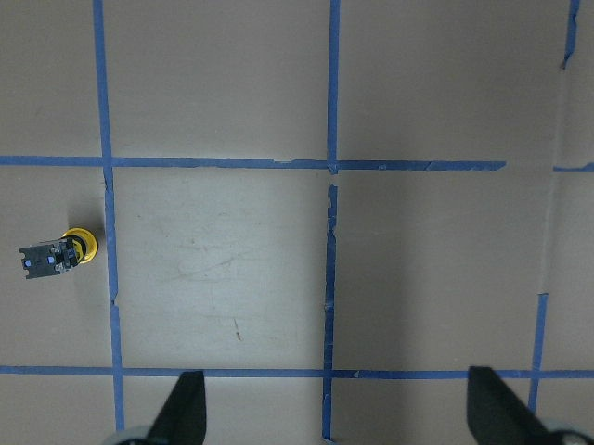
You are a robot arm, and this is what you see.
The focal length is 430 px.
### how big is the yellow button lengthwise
3.2 in

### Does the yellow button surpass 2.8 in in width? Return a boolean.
false

